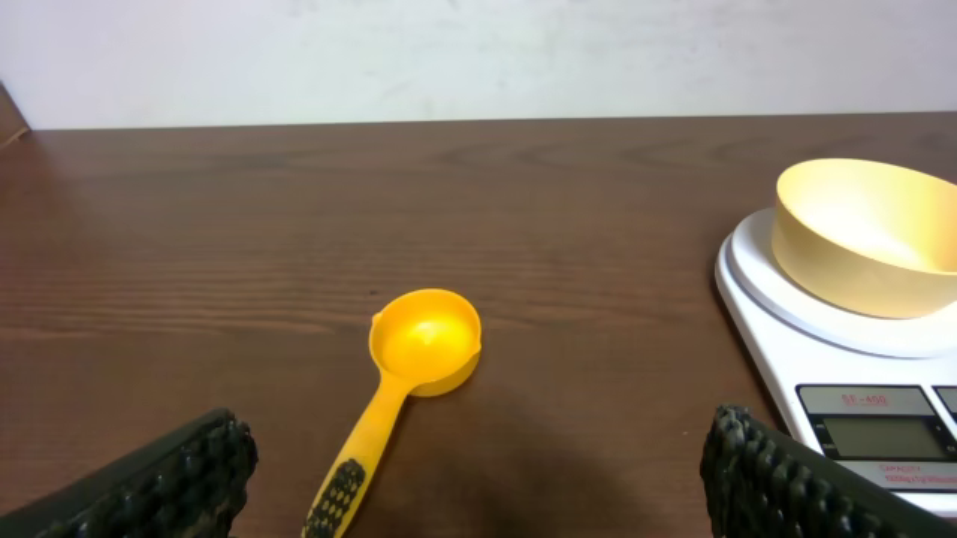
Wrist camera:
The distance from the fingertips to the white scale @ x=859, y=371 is 267 mm.
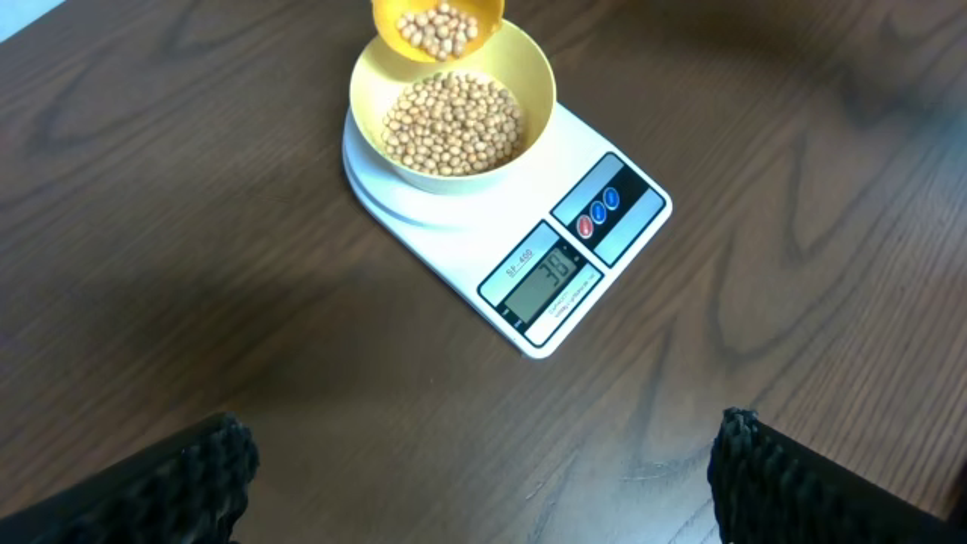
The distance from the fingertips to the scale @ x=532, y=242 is 233 mm.
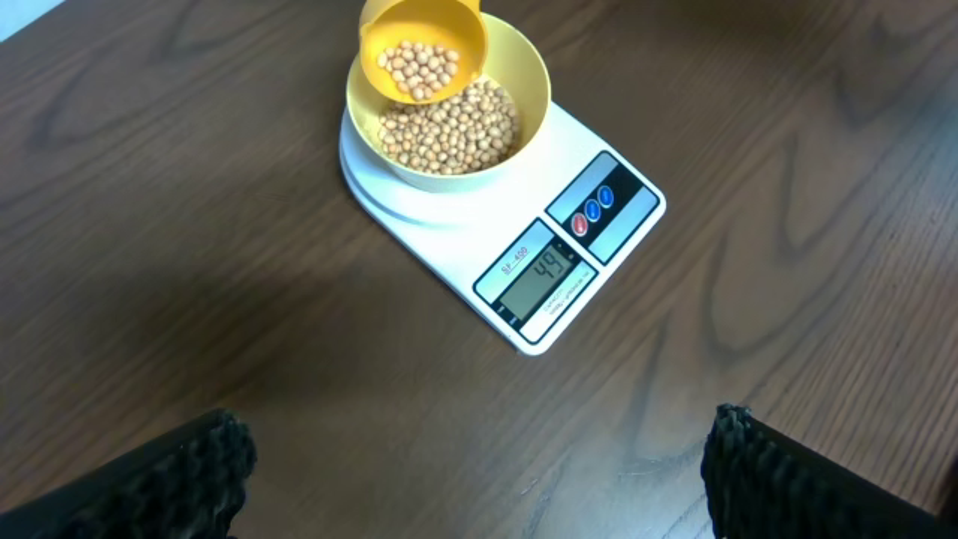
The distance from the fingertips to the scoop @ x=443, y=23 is 244 mm.
